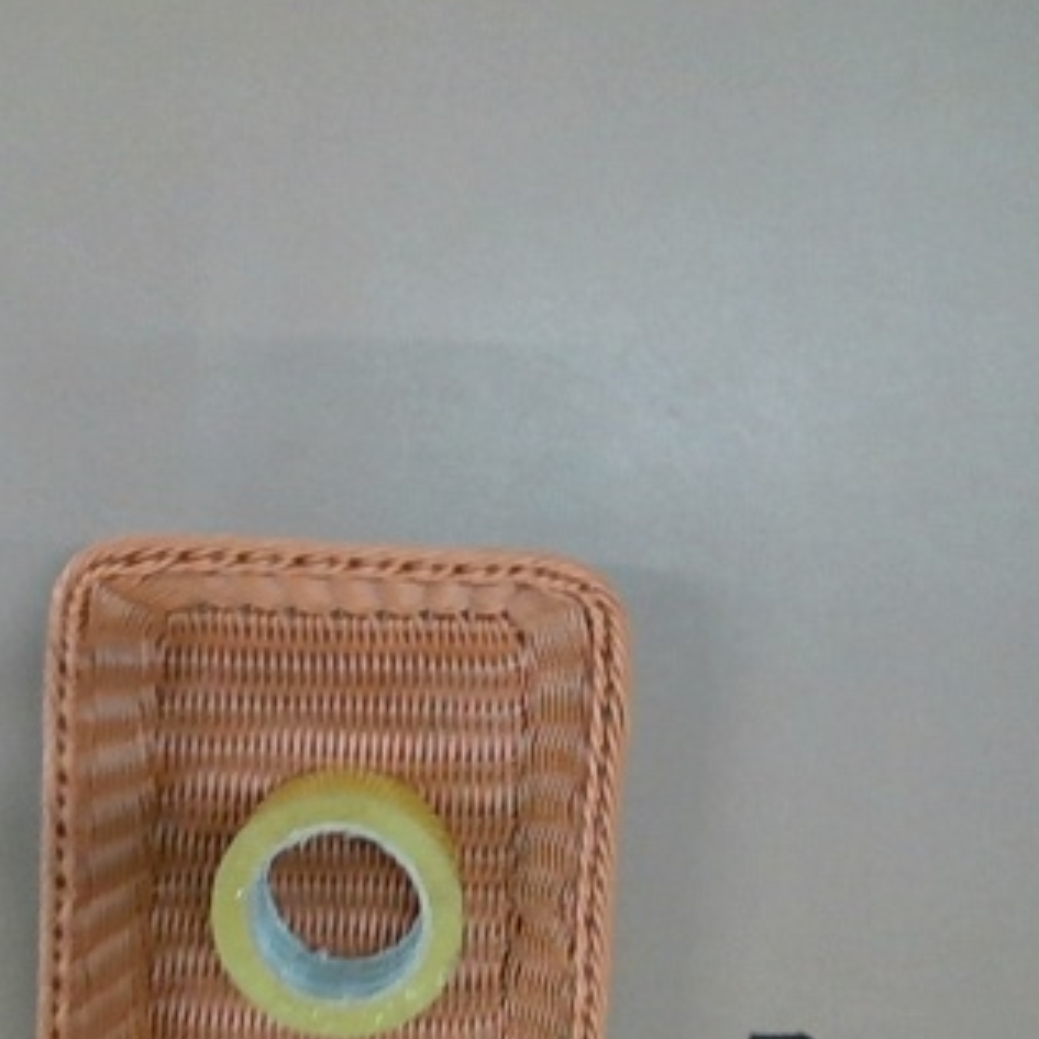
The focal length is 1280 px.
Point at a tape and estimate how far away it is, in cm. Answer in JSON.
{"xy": [239, 931], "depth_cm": 55.4}
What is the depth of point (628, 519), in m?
0.593
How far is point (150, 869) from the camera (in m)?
0.596
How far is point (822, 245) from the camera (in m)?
0.585
